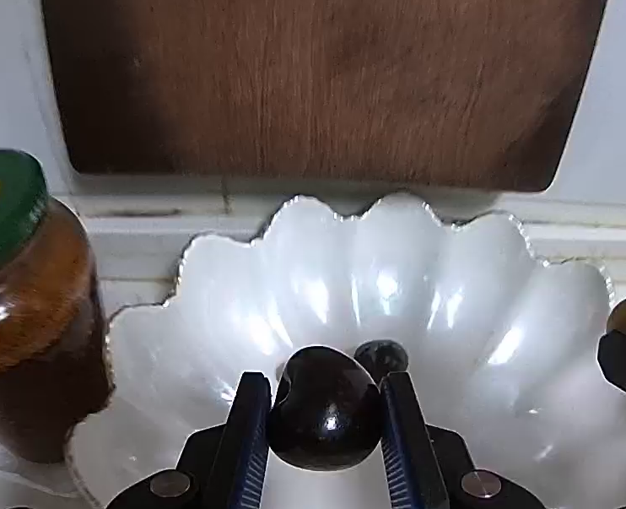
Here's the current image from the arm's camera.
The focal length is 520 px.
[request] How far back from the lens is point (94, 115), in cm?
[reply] 24.1 cm
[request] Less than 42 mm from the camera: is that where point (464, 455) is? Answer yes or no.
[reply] no
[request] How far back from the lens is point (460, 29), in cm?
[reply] 21.4 cm
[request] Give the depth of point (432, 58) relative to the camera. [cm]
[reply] 22.4 cm
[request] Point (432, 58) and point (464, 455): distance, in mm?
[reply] 188 mm
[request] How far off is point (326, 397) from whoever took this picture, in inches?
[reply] 4.3 in
